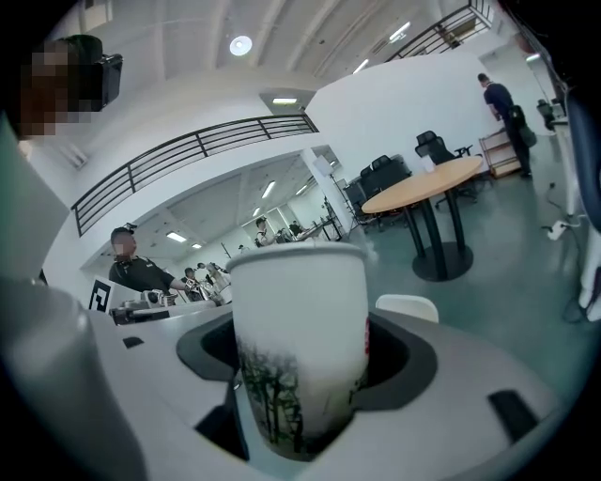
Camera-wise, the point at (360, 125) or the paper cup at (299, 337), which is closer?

the paper cup at (299, 337)

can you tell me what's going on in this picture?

a gripper is holding a pale cup with a tree print in a big white room where a few people are working in the background.

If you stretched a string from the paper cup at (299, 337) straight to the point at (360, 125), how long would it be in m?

about 3.78 metres

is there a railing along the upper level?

yes, a dark railing runs along the upper level.

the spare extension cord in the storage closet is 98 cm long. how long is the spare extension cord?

98 cm

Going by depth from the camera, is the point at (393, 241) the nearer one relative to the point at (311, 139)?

yes

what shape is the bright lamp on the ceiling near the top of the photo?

round

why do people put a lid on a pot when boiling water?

the lid keeps the heat in so the water boils faster.

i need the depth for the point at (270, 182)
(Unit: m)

about 4.00 metres

